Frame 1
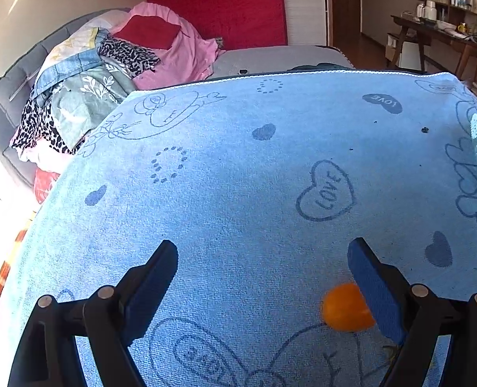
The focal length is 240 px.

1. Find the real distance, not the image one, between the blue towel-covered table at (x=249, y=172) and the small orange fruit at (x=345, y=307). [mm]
174
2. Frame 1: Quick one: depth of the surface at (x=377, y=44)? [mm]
3175
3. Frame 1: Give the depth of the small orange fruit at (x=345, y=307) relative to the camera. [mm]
125
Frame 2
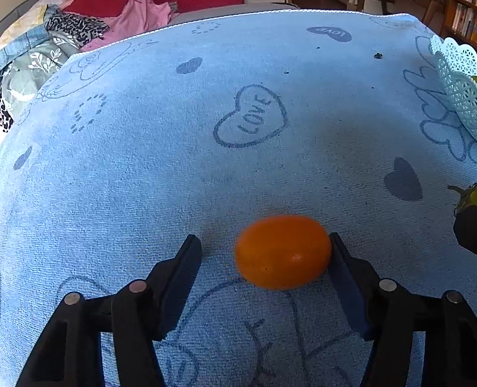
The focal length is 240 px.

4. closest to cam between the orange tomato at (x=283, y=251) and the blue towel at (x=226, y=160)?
orange tomato
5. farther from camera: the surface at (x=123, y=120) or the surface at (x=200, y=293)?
surface at (x=123, y=120)
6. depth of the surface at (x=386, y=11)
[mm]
1715
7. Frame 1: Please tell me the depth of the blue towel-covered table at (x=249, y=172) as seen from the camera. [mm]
263
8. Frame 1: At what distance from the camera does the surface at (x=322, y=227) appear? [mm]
201
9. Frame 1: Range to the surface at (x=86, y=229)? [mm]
235
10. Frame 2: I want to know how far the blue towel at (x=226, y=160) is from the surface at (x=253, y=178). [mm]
24
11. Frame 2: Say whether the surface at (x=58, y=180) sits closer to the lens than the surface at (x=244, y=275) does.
No.
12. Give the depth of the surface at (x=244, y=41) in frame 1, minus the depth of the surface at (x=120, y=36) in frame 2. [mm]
1563
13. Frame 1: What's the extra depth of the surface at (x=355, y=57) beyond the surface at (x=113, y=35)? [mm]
1465
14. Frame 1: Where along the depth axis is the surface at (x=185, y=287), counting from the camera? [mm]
182
